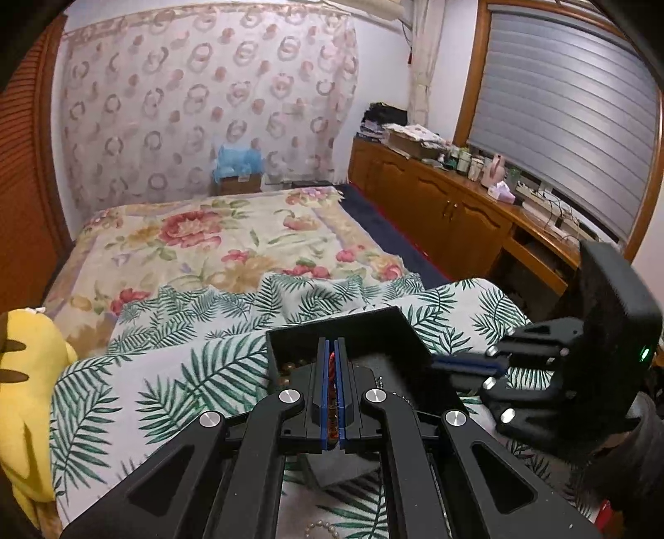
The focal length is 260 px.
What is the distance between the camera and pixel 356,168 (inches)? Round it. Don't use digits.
Eighty inches.
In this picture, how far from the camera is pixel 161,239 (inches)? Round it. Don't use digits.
Thirty-two inches.
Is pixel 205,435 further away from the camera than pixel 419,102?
No.
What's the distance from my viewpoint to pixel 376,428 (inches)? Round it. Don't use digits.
Three inches.
